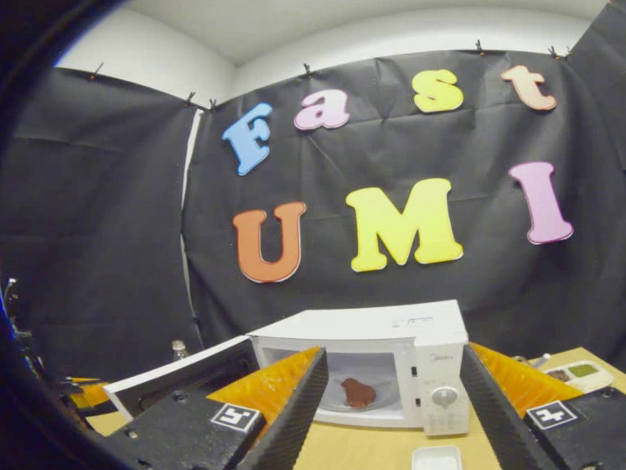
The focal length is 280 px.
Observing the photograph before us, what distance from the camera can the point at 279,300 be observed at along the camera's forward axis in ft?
3.11

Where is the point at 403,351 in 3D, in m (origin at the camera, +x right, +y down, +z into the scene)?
(0.133, 0.210, 0.372)

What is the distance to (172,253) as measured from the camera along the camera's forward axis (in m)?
0.97

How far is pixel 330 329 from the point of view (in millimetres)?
505

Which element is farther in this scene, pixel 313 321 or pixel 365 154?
pixel 365 154

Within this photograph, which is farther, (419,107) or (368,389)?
(419,107)

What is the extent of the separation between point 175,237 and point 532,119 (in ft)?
4.78

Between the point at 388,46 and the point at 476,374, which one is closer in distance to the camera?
the point at 476,374

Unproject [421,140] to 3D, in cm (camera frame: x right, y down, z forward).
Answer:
(36.4, -38.8, 84.7)

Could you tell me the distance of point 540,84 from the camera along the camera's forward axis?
633 millimetres

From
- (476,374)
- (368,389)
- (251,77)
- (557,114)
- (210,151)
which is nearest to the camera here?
(476,374)

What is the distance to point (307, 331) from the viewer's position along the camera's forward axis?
1.691ft

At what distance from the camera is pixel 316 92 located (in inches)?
41.76

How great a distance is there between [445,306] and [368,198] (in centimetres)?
50.8

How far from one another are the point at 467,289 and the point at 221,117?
140.5 centimetres

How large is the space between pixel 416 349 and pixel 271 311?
69.5 cm

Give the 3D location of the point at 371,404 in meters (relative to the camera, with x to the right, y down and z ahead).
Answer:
(0.097, 0.406, 0.457)

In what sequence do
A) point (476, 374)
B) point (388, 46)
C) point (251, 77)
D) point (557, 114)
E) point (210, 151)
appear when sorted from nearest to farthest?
point (476, 374)
point (557, 114)
point (210, 151)
point (388, 46)
point (251, 77)

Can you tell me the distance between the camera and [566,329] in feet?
1.65

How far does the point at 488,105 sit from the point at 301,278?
1.01 metres

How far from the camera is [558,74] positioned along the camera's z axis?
583 millimetres

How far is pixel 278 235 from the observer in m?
0.99

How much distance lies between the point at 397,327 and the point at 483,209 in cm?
55.2
